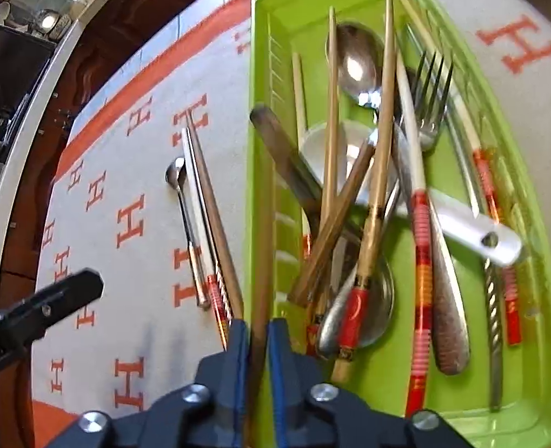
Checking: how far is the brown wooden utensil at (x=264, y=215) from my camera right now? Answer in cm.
15.3cm
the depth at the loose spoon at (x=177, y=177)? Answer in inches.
10.5in
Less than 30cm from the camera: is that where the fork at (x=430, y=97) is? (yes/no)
yes
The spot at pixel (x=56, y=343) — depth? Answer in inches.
12.9in
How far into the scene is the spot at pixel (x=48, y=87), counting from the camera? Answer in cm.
62.0cm
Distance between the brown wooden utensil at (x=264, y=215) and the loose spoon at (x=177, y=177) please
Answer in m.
0.141m
